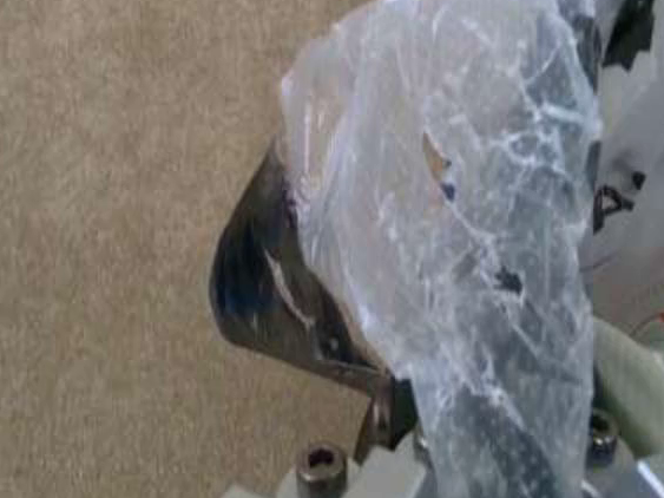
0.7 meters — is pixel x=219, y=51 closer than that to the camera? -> yes
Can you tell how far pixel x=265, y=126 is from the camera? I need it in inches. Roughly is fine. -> About 21 inches.
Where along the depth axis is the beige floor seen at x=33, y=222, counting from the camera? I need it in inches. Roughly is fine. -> Close to 19 inches.
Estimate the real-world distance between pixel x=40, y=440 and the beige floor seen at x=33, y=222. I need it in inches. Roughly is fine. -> I'd say 5 inches.
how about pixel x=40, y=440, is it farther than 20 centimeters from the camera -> yes
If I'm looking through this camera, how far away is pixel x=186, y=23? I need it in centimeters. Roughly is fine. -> The depth is 56 centimeters.
